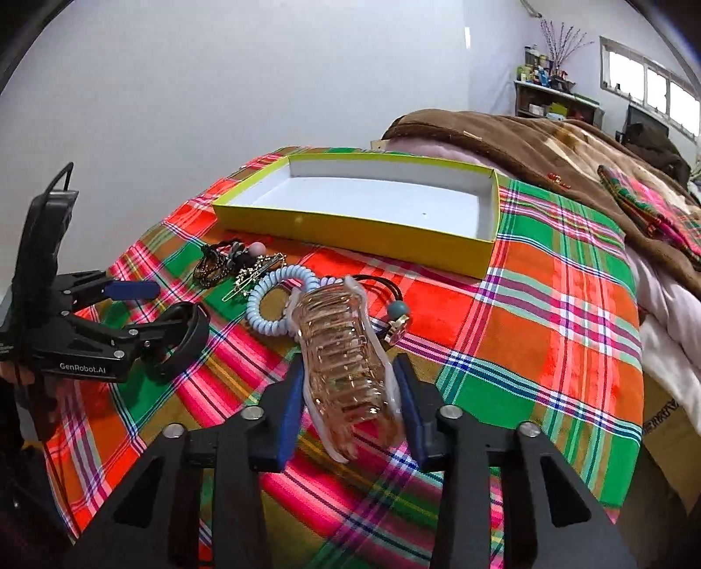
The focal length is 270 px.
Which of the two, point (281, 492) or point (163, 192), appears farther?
point (163, 192)

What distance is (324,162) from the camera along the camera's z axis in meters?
0.330

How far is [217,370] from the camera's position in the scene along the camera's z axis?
152 millimetres

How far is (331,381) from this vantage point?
102 millimetres

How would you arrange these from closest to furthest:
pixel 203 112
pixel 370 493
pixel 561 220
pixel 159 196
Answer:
pixel 370 493 < pixel 561 220 < pixel 203 112 < pixel 159 196

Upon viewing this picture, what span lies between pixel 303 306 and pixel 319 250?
0.104 metres

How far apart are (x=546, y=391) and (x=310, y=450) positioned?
0.130m

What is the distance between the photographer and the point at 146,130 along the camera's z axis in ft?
1.979

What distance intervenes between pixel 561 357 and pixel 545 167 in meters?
0.469

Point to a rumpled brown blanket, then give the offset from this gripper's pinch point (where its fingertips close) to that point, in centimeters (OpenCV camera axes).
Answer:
(525, 140), offset (39.0, -37.6, 29.8)

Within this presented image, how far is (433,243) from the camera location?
17.6 centimetres

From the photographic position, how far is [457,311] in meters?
0.159

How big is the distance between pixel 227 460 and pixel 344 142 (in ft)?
4.102

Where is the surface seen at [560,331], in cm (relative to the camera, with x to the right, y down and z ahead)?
(13.7, 2.4, 13.4)

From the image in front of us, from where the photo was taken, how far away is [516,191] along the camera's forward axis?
0.263 metres

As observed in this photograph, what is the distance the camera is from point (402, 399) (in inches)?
3.63

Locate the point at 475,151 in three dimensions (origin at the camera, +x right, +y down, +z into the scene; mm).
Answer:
(226, -254, 393)

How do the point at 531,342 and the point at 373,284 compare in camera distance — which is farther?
the point at 373,284
